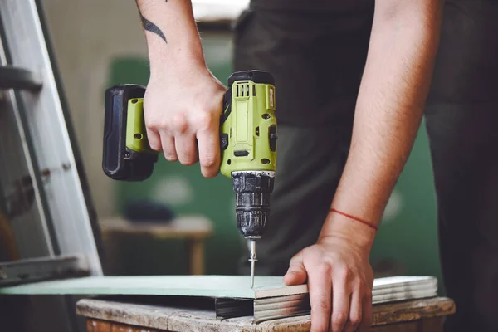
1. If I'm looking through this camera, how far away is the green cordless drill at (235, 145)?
110.9 centimetres
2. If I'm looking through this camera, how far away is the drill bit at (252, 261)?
111.0 centimetres
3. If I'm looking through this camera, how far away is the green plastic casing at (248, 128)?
109.7 centimetres
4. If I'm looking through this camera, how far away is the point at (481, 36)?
127.9 centimetres
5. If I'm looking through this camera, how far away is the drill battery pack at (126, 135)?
122.0 centimetres
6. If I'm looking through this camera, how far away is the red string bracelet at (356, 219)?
112.8 centimetres
